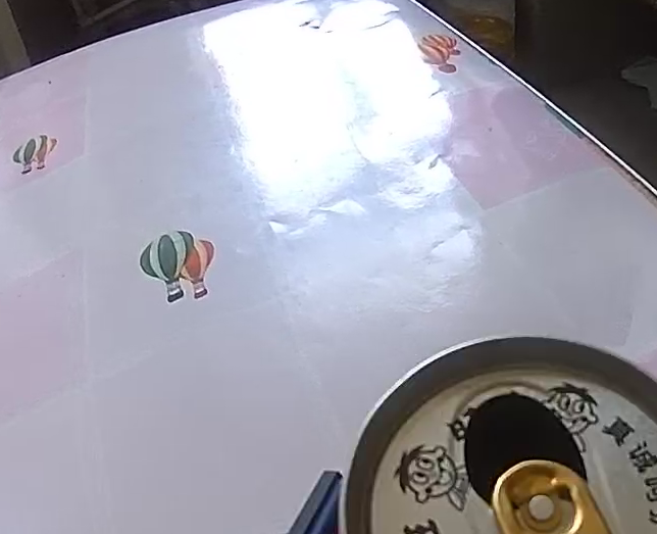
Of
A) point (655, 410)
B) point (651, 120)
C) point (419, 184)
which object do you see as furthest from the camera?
point (651, 120)

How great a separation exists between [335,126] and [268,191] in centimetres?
6.1

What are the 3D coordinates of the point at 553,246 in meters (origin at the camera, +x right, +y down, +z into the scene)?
(0.096, -0.010, 0.259)

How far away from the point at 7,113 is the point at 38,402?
34.1 cm

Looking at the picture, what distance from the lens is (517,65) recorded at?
113.7cm

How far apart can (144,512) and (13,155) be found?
33.2 cm

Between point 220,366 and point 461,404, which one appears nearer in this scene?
point 461,404

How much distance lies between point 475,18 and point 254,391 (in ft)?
3.193

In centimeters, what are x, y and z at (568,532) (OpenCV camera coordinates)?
(3.2, 3.7, 7.7)

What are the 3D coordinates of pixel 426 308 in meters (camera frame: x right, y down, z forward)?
(0.040, 0.017, 0.251)

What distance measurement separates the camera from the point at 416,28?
43.0 centimetres

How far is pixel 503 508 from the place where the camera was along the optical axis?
0.082m

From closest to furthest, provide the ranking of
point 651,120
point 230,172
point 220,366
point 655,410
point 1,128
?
point 655,410 < point 220,366 < point 230,172 < point 1,128 < point 651,120

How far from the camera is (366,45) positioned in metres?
0.422

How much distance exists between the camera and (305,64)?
0.420m

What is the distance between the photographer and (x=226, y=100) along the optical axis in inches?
16.04

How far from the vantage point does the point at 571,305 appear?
23.5cm

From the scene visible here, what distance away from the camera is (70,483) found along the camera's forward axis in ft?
0.767

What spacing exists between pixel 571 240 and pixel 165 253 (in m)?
0.195

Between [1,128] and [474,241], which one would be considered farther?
[1,128]

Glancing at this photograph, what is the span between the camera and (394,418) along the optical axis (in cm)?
9.5

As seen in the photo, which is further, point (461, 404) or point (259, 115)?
point (259, 115)

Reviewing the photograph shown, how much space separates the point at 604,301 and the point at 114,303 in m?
0.225
